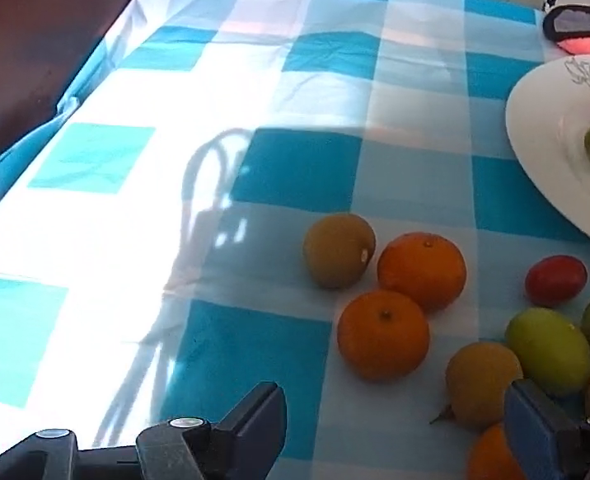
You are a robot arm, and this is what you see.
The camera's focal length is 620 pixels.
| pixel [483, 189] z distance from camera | 11.2 in. |
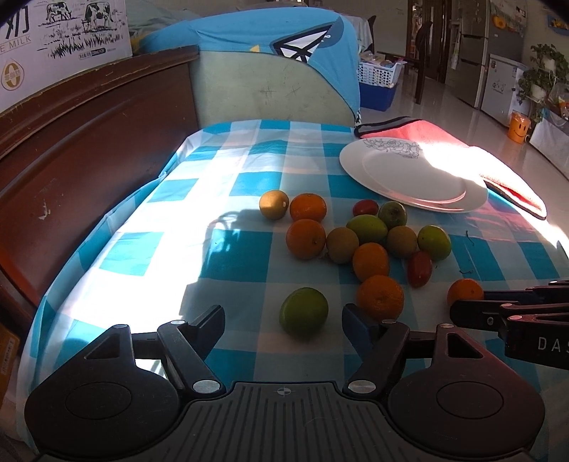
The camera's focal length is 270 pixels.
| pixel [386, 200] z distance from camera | 10.8 in. |
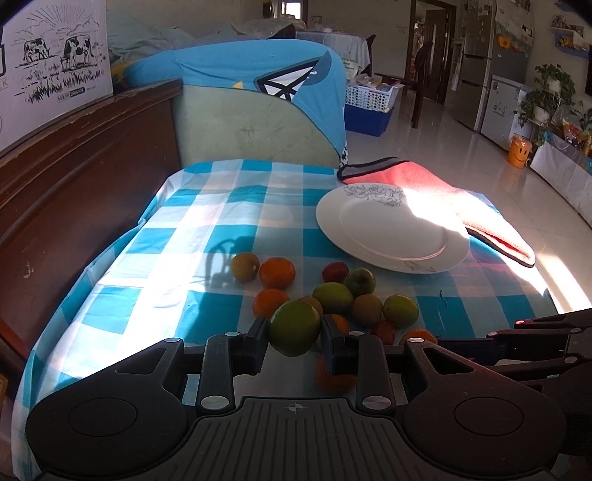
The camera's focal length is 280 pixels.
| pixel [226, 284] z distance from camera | 10.5 in. |
